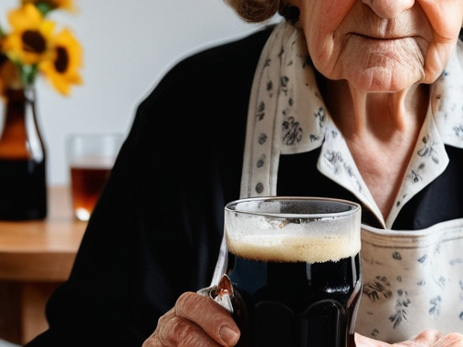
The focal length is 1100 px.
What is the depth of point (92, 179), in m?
2.311
